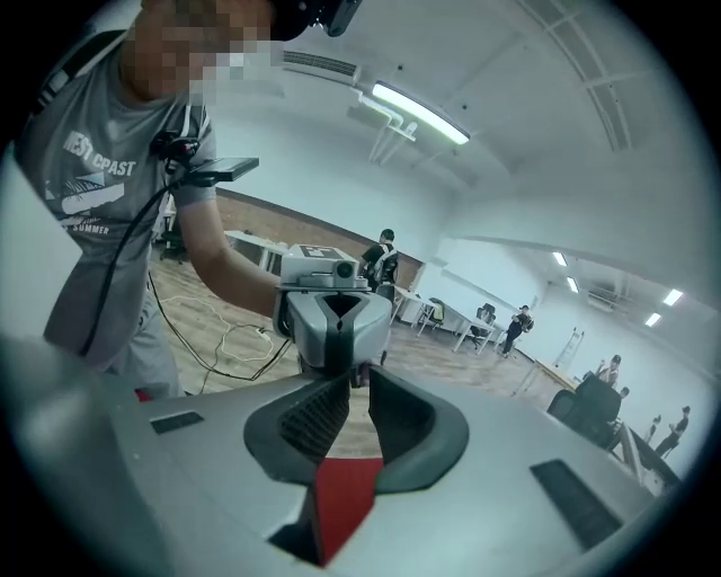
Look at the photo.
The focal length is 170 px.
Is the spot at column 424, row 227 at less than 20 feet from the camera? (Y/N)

Y

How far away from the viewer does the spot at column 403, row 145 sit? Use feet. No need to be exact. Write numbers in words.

nine feet

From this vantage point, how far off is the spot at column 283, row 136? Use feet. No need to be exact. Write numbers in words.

eight feet

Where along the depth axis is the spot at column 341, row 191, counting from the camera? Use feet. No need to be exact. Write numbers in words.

ten feet

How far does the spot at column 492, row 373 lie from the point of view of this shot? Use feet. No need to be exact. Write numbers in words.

ten feet

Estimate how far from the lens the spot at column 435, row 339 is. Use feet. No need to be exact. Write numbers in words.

thirteen feet

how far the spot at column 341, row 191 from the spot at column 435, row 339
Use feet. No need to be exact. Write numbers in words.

thirteen feet

